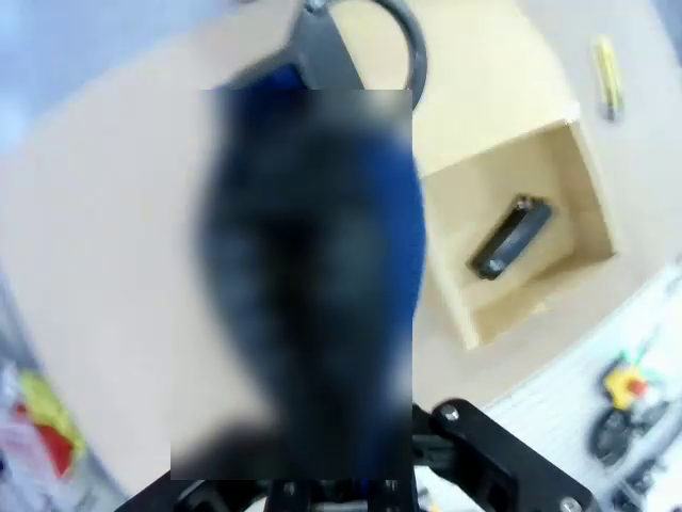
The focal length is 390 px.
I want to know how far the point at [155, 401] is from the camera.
16.3 inches
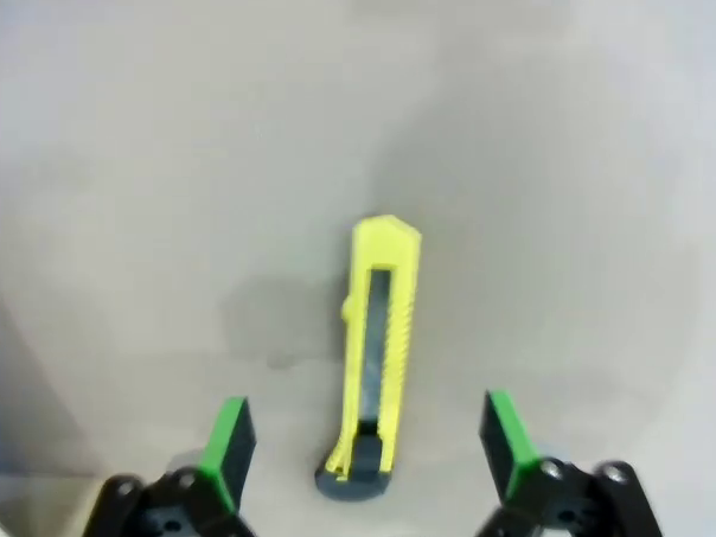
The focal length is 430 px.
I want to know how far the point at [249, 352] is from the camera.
7.1 inches
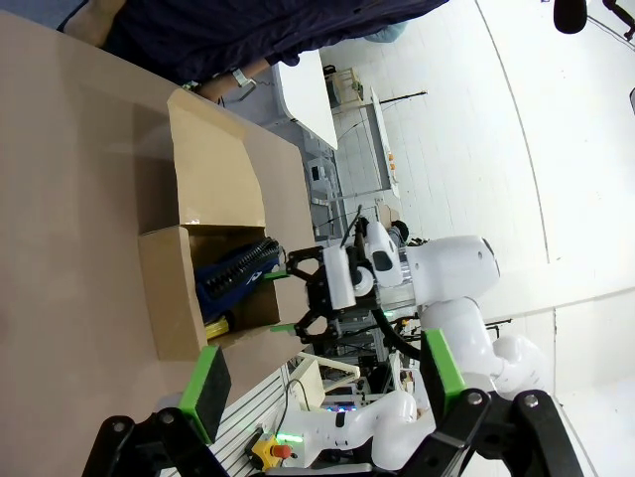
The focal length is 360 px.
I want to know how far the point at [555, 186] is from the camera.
137.1 inches
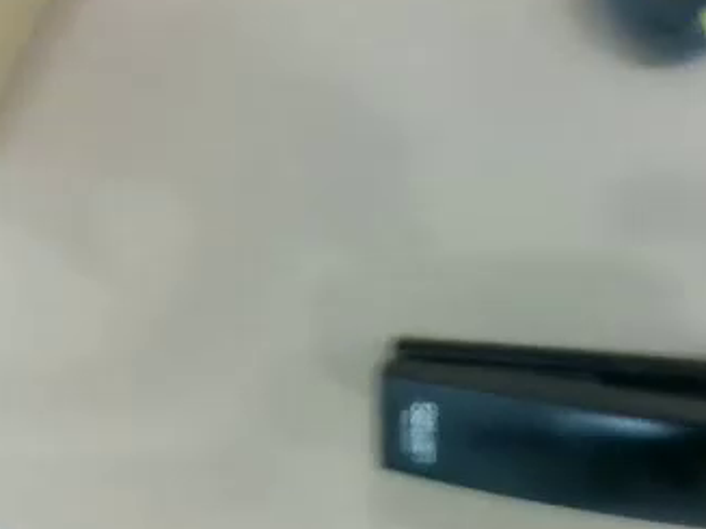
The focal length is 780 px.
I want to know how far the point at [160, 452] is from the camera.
10.3 inches
